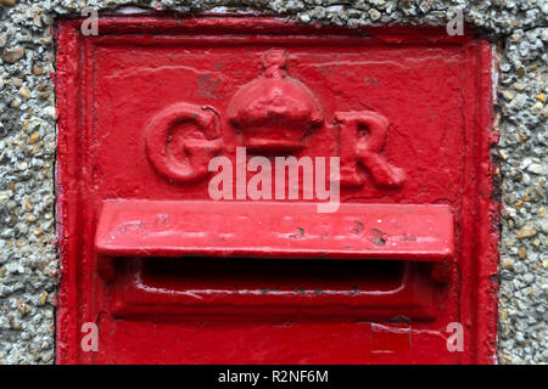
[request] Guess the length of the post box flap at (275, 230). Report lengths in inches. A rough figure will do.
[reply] About 8 in.
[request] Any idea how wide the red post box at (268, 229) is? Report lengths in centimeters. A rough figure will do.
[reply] About 27 cm.
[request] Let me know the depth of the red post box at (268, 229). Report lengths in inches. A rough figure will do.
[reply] About 18 in.
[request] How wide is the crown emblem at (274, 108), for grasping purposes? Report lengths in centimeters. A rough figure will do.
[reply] About 6 cm.
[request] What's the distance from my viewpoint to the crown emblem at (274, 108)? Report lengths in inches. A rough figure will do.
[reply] About 18 in.
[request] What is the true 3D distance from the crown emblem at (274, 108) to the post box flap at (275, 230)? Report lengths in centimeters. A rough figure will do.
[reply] About 7 cm.
